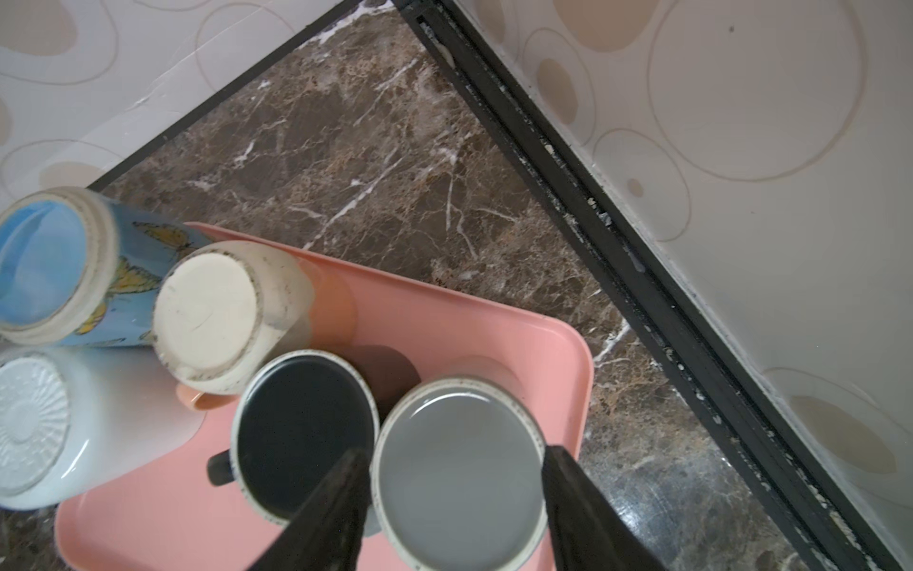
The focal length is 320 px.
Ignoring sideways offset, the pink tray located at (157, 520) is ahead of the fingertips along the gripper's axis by 9 centimetres.
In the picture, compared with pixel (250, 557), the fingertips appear higher.
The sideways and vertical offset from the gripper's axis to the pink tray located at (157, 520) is 24 centimetres to the left and 19 centimetres down.
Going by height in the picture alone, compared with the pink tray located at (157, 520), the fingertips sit higher.
